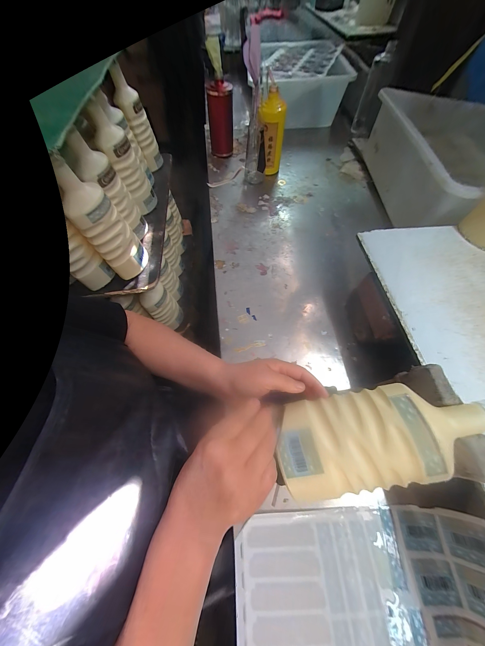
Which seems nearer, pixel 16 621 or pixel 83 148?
pixel 16 621

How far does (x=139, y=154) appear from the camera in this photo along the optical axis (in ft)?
1.842

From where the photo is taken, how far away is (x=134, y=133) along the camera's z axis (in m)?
0.531

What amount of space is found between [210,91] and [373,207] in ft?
1.767

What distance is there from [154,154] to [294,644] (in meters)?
1.025

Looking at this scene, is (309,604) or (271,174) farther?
(271,174)

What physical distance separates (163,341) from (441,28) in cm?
123.7

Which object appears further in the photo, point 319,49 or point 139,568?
point 319,49

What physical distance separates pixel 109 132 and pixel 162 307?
0.396 meters

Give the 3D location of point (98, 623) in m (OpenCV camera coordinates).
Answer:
(-0.112, 0.234, 0.160)

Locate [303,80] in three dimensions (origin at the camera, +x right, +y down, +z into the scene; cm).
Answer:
(18.4, -73.1, 61.5)

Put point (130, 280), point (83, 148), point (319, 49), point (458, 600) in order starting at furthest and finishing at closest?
point (319, 49) → point (130, 280) → point (83, 148) → point (458, 600)

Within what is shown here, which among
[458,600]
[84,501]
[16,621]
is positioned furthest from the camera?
[458,600]

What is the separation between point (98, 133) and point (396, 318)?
2.165ft

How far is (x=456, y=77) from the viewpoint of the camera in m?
0.700

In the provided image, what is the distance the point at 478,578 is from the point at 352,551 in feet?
0.473

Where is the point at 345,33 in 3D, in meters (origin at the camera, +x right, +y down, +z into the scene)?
(0.298, -0.837, 0.592)

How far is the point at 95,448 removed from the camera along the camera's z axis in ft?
0.638

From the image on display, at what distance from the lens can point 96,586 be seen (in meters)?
0.160

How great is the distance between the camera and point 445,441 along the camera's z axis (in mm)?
221

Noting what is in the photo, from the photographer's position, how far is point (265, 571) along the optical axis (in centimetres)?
28.6

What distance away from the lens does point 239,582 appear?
0.281 metres

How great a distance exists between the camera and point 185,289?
82.1cm
